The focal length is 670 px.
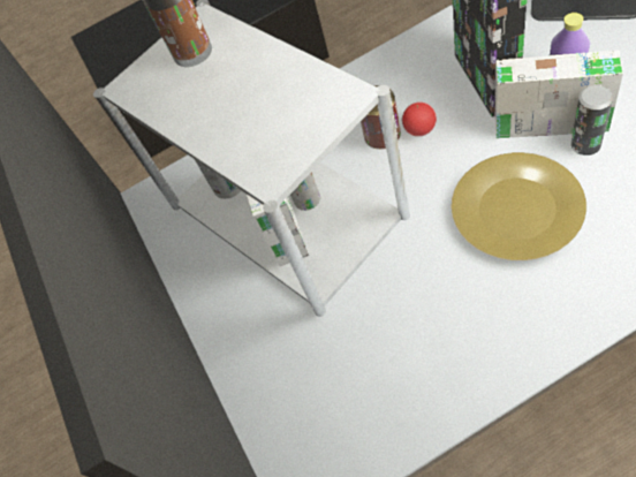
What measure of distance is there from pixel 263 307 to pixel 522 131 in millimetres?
584

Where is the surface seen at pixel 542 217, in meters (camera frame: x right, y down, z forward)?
(0.392, -0.037, 1.179)

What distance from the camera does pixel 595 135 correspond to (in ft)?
3.856

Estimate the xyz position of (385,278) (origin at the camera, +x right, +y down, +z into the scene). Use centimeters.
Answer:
(11.9, 7.0, 118.5)

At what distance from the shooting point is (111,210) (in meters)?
1.169

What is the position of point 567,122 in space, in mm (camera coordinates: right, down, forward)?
(456, -212, 1234)

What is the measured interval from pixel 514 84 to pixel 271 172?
49.8 centimetres

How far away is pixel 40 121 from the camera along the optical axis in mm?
1007

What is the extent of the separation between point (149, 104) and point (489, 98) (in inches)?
25.26

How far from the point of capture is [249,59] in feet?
3.472

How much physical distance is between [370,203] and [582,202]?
0.370m

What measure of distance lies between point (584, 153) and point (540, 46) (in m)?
0.295

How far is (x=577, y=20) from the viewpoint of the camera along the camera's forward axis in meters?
1.157

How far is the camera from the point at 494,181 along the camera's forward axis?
48.64 inches

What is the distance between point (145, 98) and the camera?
3.482 feet

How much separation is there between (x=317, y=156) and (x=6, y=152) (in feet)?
1.299

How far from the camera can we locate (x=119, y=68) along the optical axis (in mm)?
2508

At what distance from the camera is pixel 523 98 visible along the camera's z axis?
3.906ft
